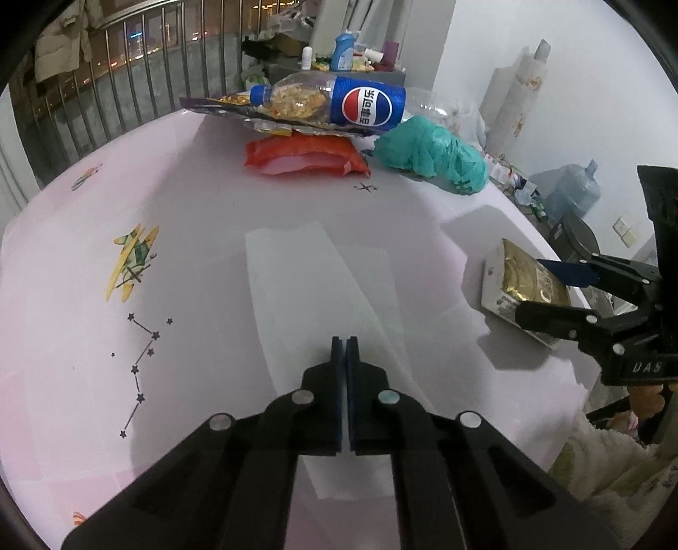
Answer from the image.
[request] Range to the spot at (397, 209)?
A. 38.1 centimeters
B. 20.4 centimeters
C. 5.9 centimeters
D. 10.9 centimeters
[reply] B.
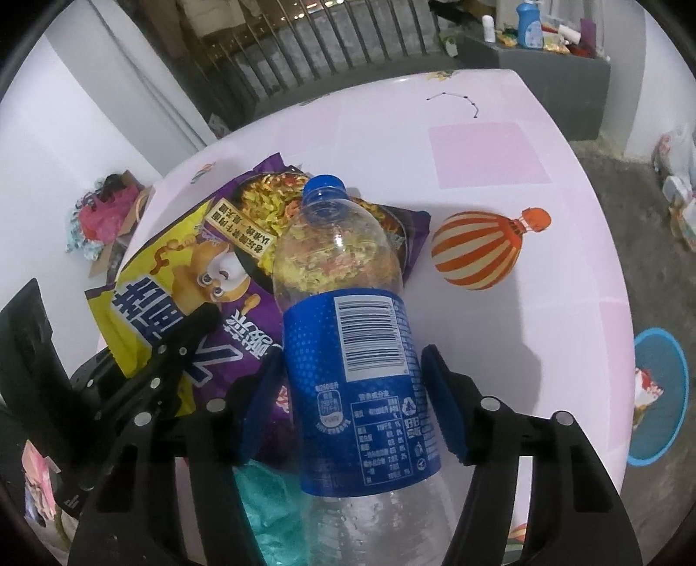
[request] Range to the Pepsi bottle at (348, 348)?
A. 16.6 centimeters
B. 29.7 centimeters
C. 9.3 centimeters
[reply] C.
